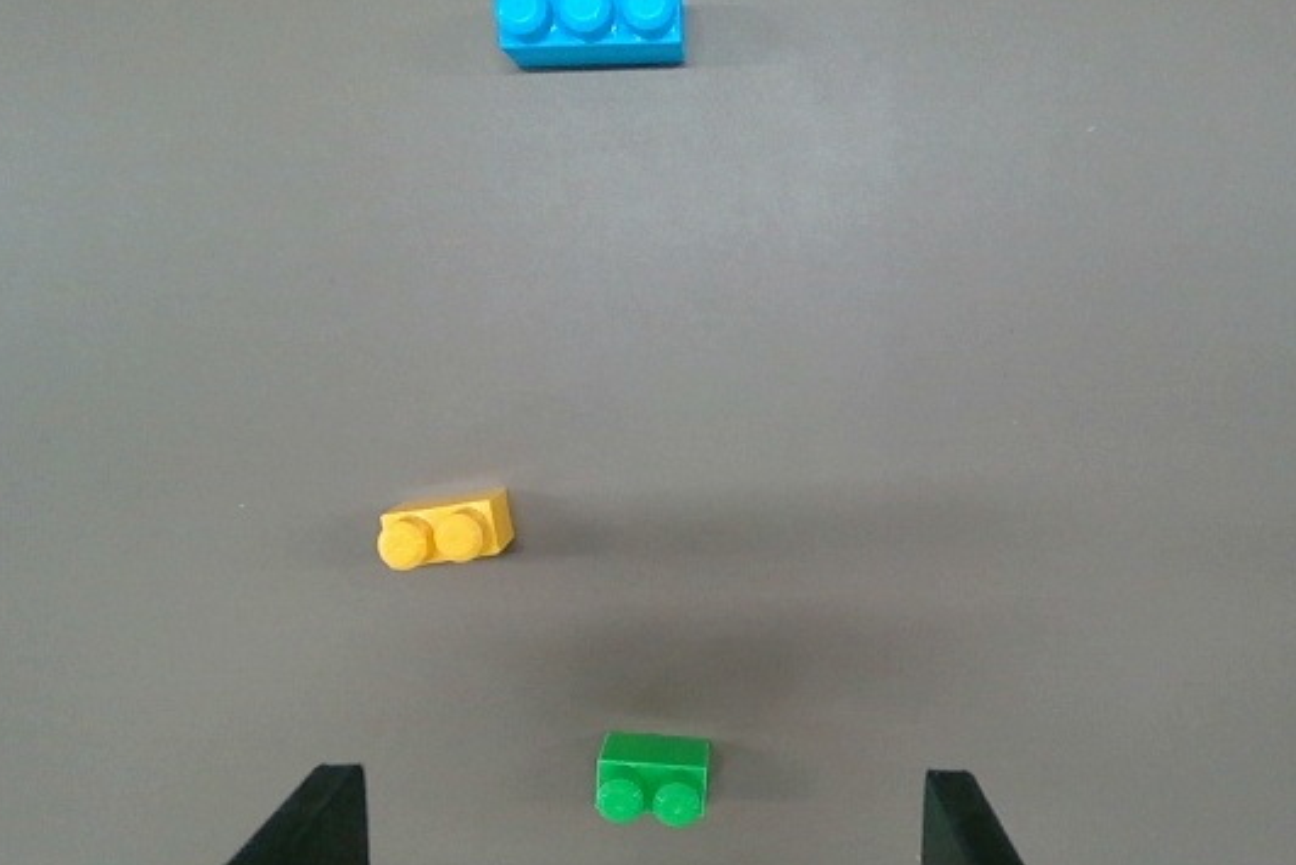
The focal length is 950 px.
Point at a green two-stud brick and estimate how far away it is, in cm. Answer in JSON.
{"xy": [654, 780], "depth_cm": 53.1}
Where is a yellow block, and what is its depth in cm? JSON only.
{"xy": [447, 532], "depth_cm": 50.8}
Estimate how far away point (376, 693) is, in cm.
57.1
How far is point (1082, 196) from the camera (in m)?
0.53
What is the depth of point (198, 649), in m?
0.57
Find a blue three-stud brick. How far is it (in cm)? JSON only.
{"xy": [593, 20], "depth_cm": 47.6}
